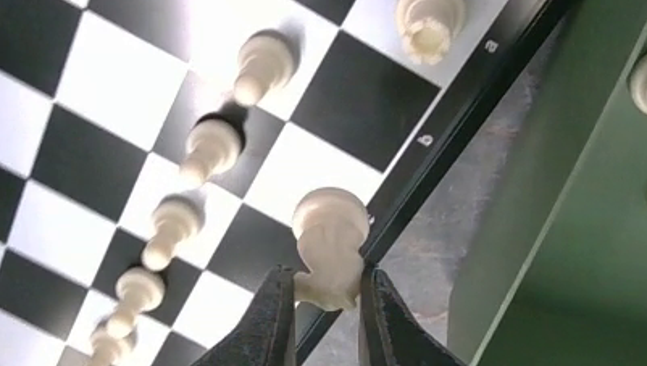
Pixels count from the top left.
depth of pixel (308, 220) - 15.8 centimeters
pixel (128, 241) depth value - 23.0 centimeters
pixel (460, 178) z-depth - 21.7 centimeters
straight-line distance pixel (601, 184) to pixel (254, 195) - 10.5 centimeters
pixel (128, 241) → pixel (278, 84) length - 8.1 centimeters
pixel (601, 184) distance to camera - 20.8 centimeters
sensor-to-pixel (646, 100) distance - 18.9 centimeters
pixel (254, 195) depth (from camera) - 21.4 centimeters
